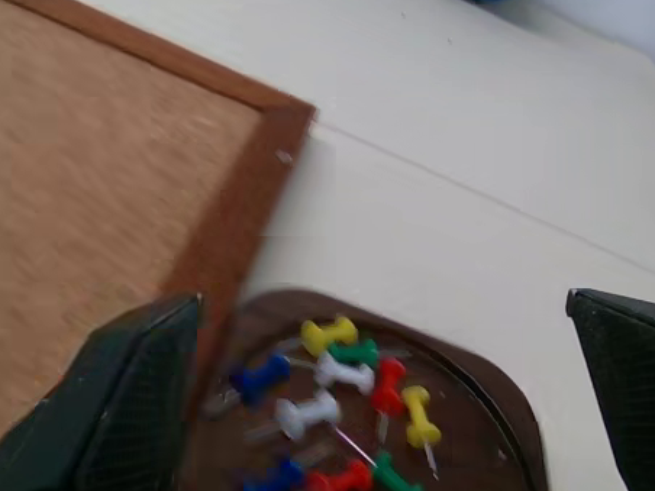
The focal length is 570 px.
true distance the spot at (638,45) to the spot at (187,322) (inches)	24.7
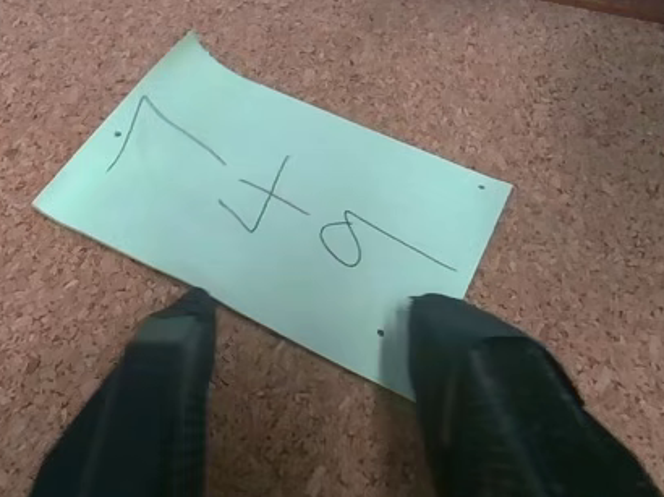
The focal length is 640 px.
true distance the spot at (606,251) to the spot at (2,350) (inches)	4.2
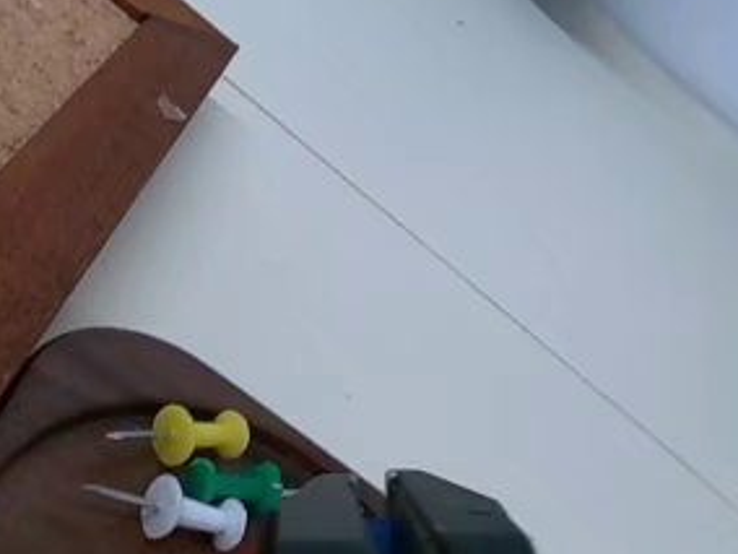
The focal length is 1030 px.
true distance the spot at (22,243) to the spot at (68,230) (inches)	0.4
